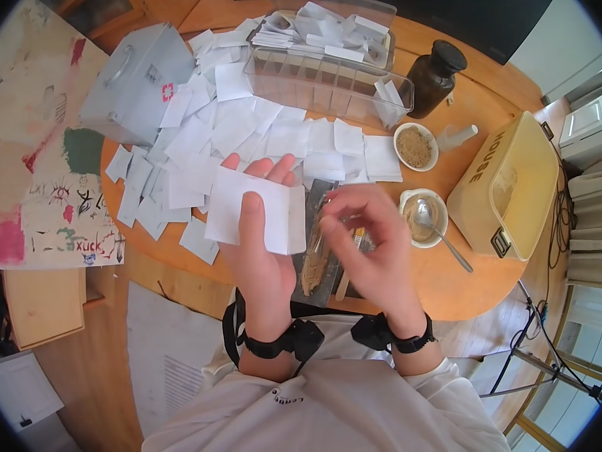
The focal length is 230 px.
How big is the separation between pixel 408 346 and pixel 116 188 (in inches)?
24.01

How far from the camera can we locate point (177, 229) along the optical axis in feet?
1.26

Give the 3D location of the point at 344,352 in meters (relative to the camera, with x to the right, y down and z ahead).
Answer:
(0.077, 0.221, 0.357)

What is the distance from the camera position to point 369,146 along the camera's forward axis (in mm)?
384

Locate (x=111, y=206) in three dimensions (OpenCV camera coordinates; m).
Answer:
(-0.434, -0.039, 0.397)

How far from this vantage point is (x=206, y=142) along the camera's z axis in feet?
1.22

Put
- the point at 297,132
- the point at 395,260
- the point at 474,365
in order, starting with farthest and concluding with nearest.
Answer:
1. the point at 474,365
2. the point at 297,132
3. the point at 395,260

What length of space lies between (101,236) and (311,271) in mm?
1155

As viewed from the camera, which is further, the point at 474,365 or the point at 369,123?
the point at 474,365

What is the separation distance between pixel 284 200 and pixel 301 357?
0.692 feet

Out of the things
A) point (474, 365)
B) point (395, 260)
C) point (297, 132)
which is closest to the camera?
point (395, 260)

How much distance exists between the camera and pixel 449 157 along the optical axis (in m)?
0.39

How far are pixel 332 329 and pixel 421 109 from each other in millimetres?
448

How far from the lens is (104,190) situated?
0.40 metres

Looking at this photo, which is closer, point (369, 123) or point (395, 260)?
point (395, 260)

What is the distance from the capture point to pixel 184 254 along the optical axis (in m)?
0.39

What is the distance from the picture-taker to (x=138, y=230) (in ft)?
1.27

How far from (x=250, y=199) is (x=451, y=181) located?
41.4cm

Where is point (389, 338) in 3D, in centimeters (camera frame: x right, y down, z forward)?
(10.8, 13.7, 24.5)

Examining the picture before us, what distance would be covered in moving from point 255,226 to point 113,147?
20.19 inches

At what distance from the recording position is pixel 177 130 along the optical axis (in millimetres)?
371

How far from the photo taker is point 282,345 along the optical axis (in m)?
0.26
